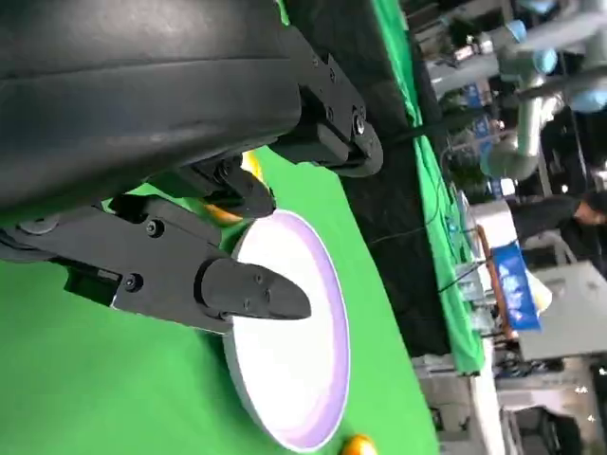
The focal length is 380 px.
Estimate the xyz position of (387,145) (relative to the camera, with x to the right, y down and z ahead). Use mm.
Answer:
(181, -192, 857)

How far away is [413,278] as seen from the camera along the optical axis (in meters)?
0.965

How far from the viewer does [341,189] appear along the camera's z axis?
57.1 cm

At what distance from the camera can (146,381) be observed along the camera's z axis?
19.5 centimetres

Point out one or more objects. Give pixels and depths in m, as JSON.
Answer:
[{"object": "plate", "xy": [313, 380], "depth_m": 0.343}]

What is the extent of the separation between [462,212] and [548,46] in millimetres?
664

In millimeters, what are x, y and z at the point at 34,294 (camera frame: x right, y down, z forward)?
(-117, 28, 158)

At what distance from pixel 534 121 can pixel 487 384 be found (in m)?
0.955

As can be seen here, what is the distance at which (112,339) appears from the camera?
0.184 metres

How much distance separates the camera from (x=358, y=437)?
368mm

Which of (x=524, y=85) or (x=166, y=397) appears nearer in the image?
(x=166, y=397)

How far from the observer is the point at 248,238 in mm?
275

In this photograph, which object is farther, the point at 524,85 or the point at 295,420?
the point at 524,85

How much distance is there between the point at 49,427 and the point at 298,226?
9.58 inches

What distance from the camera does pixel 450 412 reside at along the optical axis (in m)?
3.099

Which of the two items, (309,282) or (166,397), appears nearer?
(166,397)

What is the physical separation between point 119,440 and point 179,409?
39 mm

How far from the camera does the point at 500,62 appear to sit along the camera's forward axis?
135.9 centimetres
